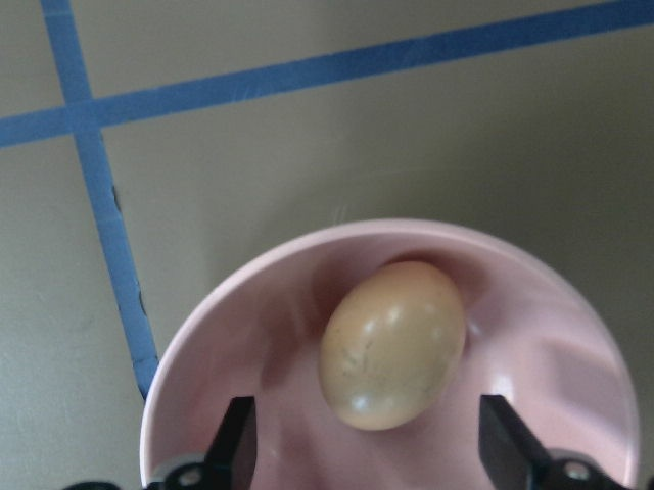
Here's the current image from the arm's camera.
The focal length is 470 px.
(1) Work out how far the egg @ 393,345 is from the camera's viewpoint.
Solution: about 14.6 centimetres
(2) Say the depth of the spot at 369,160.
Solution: about 16.8 centimetres
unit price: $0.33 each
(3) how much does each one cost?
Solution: $0.33 each
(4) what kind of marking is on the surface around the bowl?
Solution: there are strips of blue tape that cross each other on the surface.
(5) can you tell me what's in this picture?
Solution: a light brown egg sits in a pink bowl between two dark gripper fingers, on a greyish surface with blue tape lines.
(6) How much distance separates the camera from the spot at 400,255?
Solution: about 14.7 centimetres
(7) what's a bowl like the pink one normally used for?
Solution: holding or serving food
